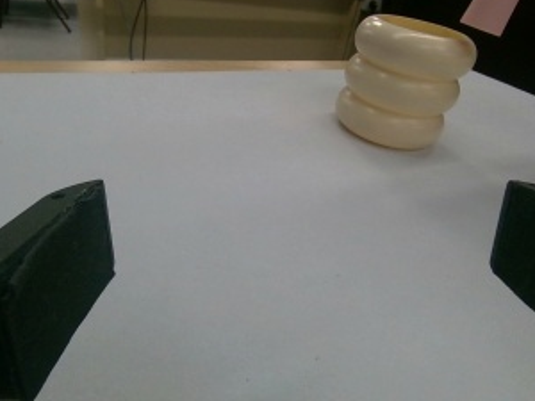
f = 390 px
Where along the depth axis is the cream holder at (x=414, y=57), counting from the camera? The camera is 304mm from the cream holder at (x=414, y=57).
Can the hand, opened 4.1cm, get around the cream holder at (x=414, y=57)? no
